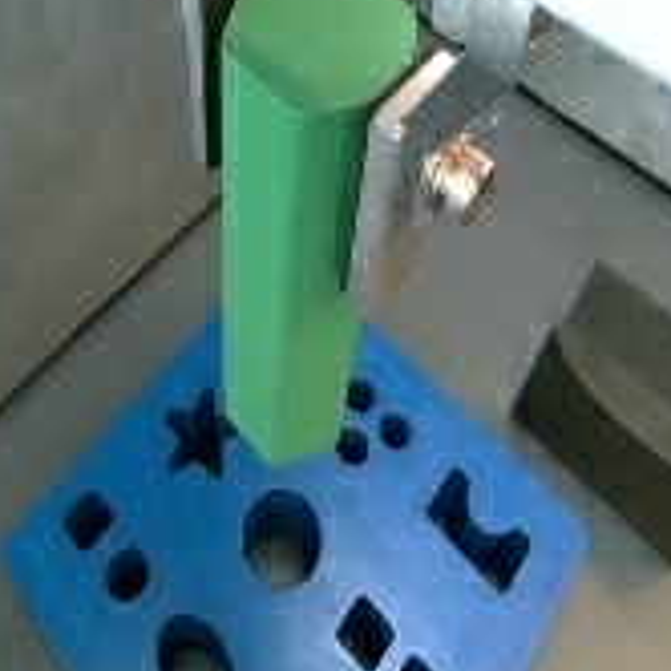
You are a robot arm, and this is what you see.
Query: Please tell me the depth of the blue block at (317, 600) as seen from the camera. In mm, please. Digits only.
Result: 325
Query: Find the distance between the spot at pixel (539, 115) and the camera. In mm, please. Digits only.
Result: 596
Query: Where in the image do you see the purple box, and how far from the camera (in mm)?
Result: no purple box in view
